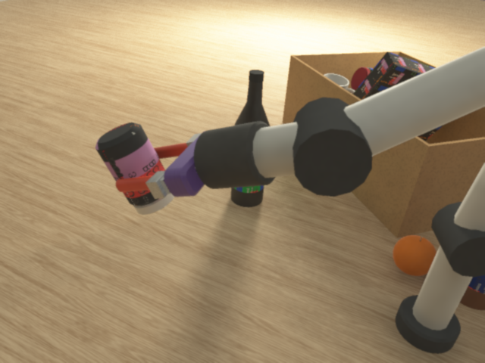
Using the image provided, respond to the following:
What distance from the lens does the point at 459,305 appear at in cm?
70.7

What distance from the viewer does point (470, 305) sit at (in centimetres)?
70.0

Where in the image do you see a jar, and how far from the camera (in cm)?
(132, 162), 50.0 cm

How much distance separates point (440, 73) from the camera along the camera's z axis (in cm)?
37.6

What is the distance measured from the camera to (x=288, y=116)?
1.27 metres

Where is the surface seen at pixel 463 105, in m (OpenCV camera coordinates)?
(0.206, -0.071, 0.374)

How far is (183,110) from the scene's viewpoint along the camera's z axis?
4.448 ft

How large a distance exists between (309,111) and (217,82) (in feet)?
4.20

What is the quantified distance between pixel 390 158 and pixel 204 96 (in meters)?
0.83

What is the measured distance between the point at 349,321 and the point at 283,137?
1.347ft

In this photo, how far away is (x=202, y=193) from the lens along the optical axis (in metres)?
0.95

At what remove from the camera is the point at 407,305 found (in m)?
0.65

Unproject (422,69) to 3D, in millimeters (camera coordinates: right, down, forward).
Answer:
(448, -280, 1000)

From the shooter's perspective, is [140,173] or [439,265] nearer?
[140,173]

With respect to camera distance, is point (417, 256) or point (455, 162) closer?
point (417, 256)

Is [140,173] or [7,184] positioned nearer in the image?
[140,173]

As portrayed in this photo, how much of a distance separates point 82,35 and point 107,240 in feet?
5.52

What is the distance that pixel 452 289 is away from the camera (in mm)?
569
